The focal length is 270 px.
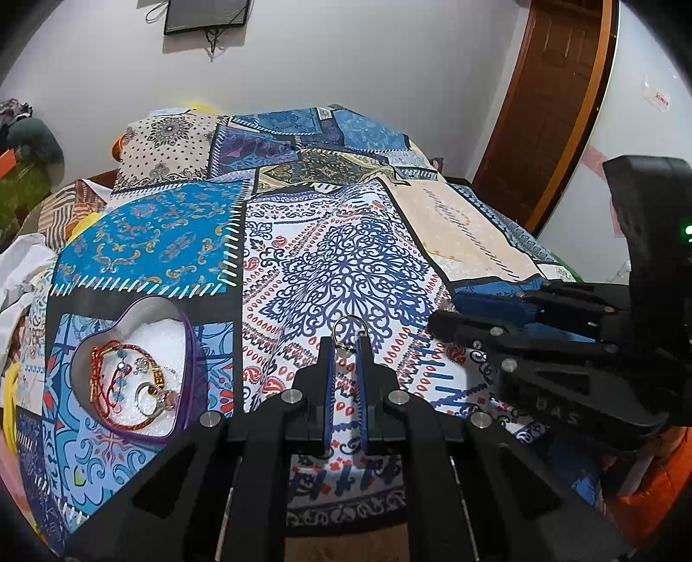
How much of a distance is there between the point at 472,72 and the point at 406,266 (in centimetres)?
200.0

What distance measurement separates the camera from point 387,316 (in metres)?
0.16

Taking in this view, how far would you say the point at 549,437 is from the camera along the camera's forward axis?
0.09 meters

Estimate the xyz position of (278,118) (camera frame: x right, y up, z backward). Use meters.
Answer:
(-0.199, 0.466, -0.655)

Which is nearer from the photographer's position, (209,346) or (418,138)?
(209,346)

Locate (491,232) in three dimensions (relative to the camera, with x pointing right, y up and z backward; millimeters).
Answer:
(192, 62, -314)

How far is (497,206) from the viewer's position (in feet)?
5.81

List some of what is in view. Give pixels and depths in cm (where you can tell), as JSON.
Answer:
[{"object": "patterned bedspread", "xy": [346, 259], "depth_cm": 19.2}, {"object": "wooden door", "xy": [549, 103]}, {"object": "small gold ring", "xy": [349, 324]}, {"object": "purple heart-shaped box", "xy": [129, 371], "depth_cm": 11.4}, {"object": "dark screen", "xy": [205, 15]}]

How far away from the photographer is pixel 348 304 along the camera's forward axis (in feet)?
0.53

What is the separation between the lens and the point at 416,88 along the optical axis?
4.327 feet

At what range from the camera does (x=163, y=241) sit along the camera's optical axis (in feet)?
0.72

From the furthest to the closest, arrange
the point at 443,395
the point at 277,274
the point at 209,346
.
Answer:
the point at 277,274, the point at 209,346, the point at 443,395

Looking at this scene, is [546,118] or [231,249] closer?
[231,249]

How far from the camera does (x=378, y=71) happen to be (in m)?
1.17

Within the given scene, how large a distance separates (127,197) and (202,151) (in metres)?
0.18

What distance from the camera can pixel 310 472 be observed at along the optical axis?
0.09 m

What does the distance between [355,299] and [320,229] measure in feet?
0.35

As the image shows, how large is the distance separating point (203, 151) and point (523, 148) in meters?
1.95
